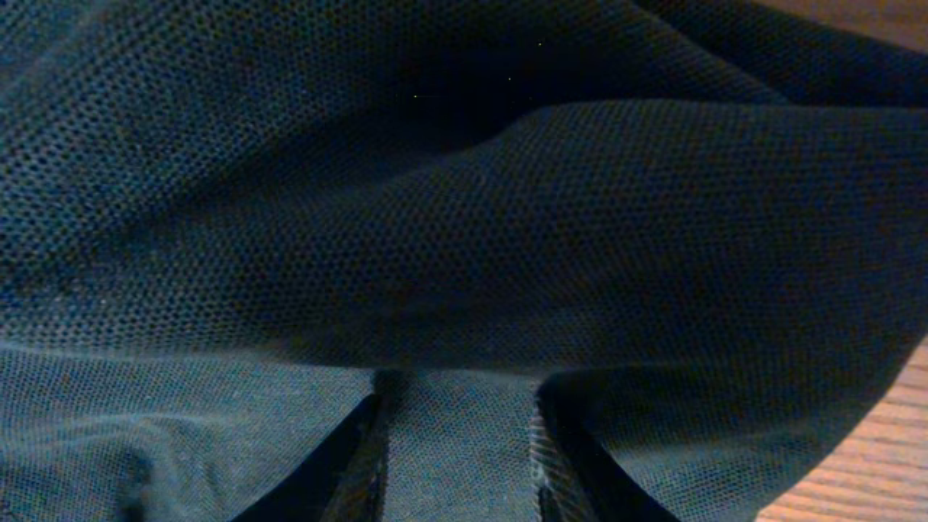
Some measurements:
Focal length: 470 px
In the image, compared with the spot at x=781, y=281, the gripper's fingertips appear lower.
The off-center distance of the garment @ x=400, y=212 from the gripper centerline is 8 mm left.
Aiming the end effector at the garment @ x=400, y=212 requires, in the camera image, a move up.
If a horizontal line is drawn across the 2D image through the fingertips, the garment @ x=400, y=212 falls above it.
